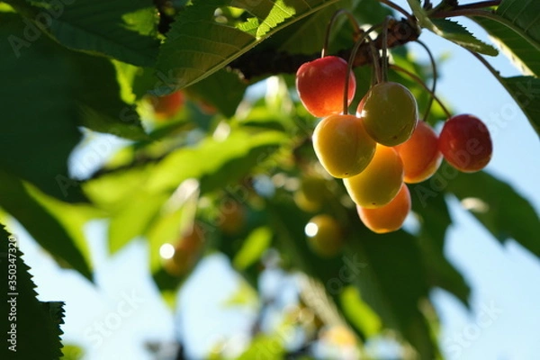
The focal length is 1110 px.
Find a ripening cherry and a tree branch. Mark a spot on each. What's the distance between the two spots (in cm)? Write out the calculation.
Ripening cherry: at (343, 145), depth: about 34.2 cm
Tree branch: at (295, 60), depth: about 43.5 cm
Gap across the image: about 3.8 cm
Depth gap = 43.5 - 34.2 = 9.3 cm
Straight-line distance = sqrt(gap across the image^2 + depth gap^2) = sqrt(3.8^2 + 9.3^2) = 10.0 cm
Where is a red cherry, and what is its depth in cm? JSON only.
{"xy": [324, 85], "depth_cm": 36.1}
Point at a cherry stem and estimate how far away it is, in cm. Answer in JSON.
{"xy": [351, 65], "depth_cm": 36.5}
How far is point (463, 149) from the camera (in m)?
0.379
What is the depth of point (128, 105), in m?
0.407
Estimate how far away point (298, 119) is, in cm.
63.3
